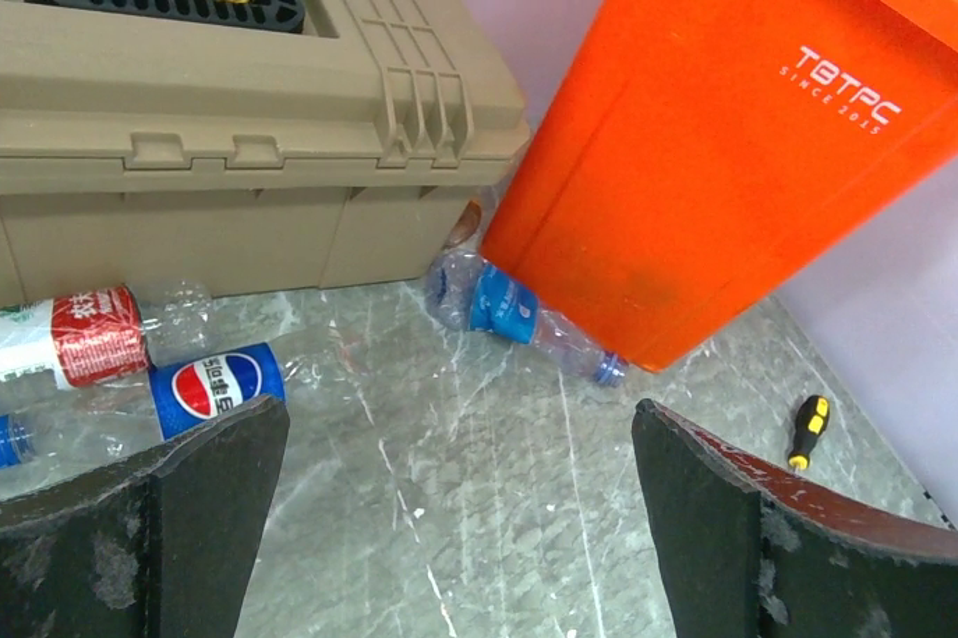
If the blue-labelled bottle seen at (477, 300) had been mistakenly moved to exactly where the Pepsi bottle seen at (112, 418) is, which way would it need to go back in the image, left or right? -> right
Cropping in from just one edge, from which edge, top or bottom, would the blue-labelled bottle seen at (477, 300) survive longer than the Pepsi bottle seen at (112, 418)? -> bottom
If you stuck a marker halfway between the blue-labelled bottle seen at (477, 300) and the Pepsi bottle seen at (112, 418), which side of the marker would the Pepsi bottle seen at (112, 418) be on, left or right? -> left
